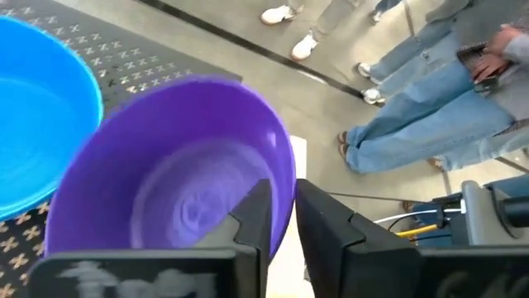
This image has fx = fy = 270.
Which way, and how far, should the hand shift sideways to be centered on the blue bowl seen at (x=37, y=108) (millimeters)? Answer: 163 mm to the left
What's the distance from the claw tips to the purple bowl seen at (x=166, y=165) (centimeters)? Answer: Around 7.5 cm
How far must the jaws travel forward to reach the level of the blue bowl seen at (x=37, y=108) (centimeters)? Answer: Around 8.2 cm
